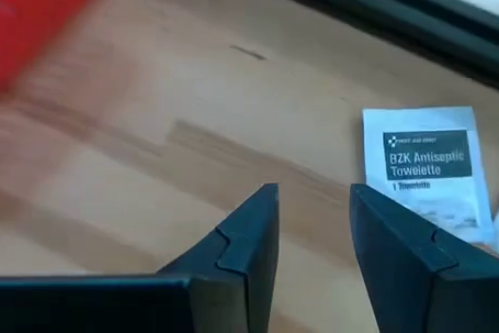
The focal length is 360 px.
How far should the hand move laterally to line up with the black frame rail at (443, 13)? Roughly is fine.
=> right 5cm
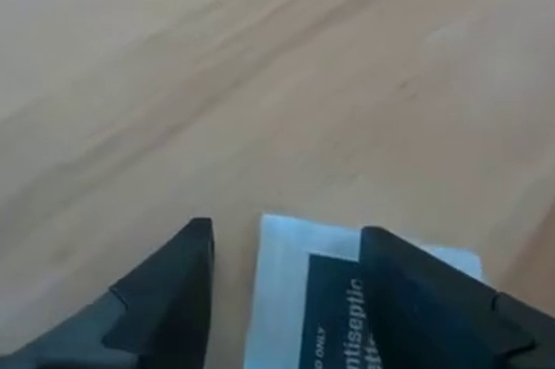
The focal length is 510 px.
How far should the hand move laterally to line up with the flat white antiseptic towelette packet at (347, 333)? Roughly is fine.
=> right 1cm
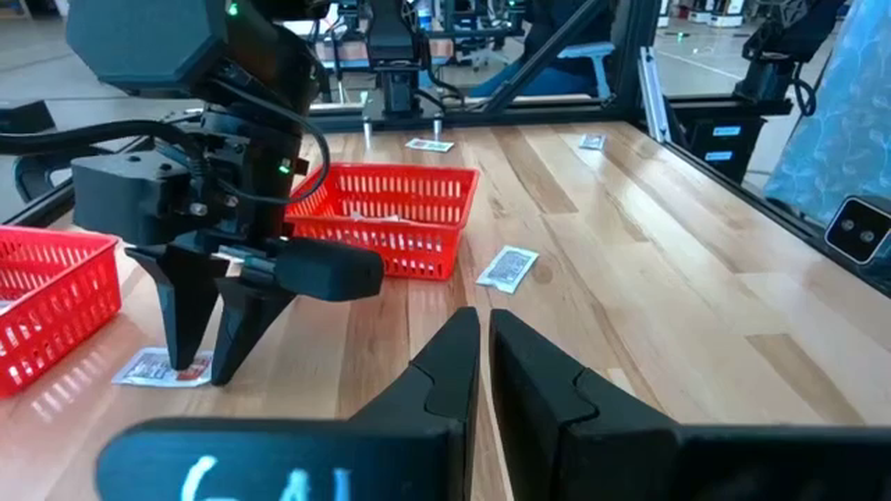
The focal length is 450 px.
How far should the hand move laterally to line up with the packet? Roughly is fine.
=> left 20cm
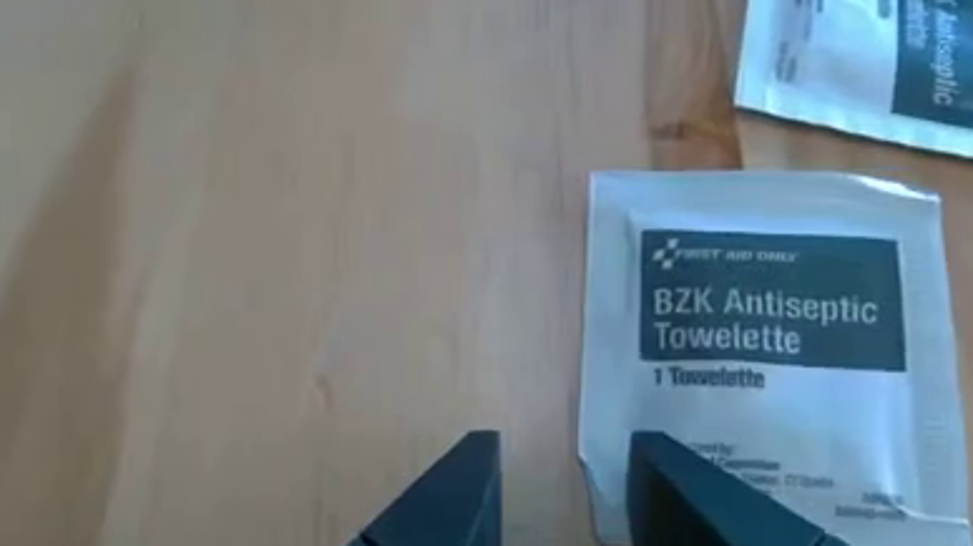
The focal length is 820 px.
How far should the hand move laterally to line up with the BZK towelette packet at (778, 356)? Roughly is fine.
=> right 3cm
